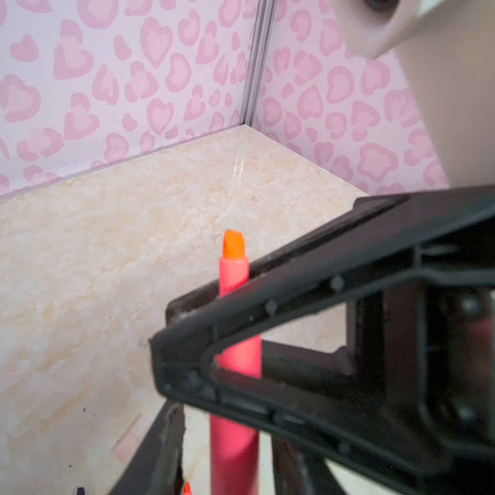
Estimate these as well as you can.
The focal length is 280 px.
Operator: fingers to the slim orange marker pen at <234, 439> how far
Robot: 1.1 cm
